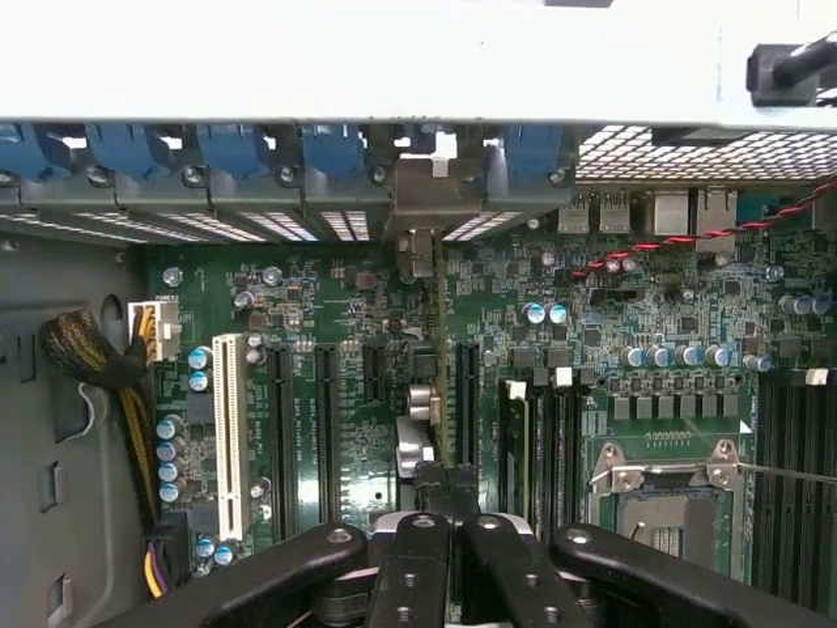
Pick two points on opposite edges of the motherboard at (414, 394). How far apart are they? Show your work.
Physical span ~ 28.1 cm
Opposite edges: (154, 389), (775, 403)
Span in the image = sqrt((775 - 154)**2 + (403 - 389)**2) = 621 px
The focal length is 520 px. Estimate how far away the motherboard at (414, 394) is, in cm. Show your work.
Distance = focal length * physical span / span in the image = 520 * 28.1 / 621 = 23.5 cm
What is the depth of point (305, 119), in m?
0.075
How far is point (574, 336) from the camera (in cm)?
23.3
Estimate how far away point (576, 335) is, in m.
0.233
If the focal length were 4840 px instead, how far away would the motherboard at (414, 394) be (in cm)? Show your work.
Distance = focal length * physical span / span in the image = 4840 * 28.1 / 621 = 219.0 cm
